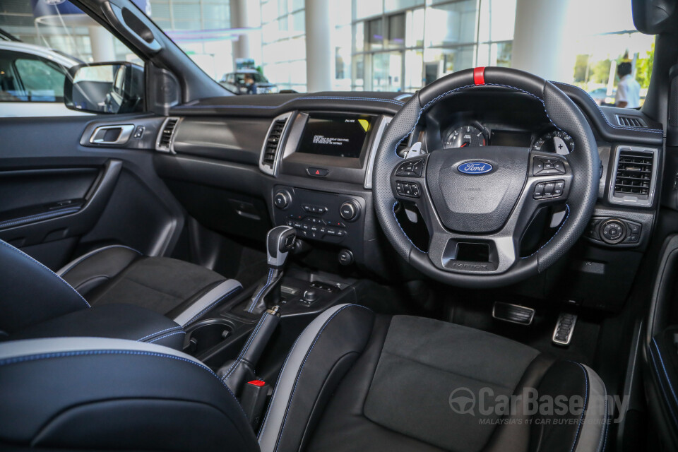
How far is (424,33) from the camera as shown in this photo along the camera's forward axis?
10.5 m

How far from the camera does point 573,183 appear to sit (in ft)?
3.81

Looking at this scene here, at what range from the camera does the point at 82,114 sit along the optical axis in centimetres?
236

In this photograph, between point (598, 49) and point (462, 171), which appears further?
point (598, 49)

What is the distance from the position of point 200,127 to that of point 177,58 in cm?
41

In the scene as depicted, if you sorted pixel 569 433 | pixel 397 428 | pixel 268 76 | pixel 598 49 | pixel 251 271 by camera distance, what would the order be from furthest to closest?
1. pixel 268 76
2. pixel 598 49
3. pixel 251 271
4. pixel 397 428
5. pixel 569 433

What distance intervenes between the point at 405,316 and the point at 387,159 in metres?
0.50

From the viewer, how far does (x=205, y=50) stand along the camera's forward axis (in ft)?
54.2

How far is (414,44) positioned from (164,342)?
428 inches

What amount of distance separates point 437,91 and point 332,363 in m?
0.74

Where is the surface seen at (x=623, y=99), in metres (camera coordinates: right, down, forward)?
(2.26, -1.00, 3.90)

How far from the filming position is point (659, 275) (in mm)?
1389

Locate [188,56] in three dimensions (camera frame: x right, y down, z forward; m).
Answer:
(-0.77, -0.86, 2.50)

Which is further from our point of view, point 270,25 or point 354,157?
point 270,25

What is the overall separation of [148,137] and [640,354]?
7.33ft

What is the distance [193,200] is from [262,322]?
46.1 inches

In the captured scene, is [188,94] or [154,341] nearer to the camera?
[154,341]

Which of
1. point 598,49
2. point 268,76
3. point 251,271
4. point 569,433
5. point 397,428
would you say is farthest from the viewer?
point 268,76

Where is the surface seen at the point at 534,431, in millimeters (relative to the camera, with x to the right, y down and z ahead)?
(414, 437, 1043)

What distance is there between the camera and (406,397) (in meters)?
1.22

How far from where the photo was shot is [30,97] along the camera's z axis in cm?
236

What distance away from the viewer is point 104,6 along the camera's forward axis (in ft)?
6.45

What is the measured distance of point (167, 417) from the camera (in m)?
0.50
